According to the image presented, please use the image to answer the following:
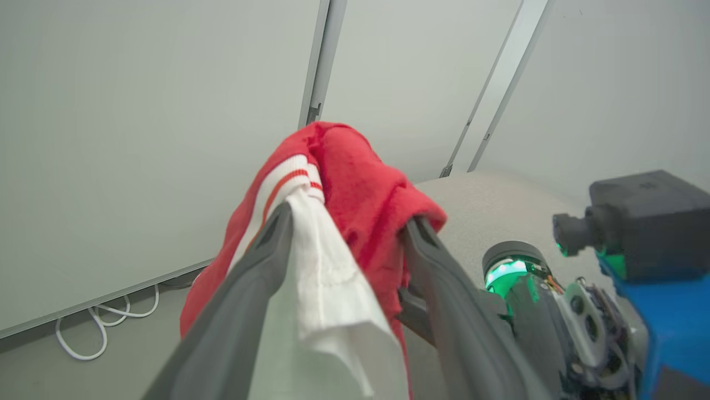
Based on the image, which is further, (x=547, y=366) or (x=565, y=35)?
(x=565, y=35)

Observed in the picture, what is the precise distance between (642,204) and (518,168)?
148.8cm

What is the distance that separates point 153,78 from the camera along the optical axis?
17.46 inches

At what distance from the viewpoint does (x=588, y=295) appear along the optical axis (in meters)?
0.107

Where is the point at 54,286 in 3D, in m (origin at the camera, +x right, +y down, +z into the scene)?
(-0.567, 0.177, 0.477)

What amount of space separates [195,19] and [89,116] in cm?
23.2

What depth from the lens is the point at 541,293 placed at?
0.443ft

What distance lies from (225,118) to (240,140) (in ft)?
0.204

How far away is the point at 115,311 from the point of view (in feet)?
1.960

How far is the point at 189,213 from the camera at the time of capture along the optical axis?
61.1cm

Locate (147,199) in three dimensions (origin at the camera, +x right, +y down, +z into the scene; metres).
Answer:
(-0.414, 0.013, 0.530)

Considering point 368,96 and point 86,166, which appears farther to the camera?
point 368,96

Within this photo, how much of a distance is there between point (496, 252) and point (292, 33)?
1.951 feet

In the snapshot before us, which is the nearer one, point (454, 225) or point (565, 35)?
point (454, 225)

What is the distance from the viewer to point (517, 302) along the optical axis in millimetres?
145

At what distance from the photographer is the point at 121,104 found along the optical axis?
0.429 meters

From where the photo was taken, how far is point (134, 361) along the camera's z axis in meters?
0.532
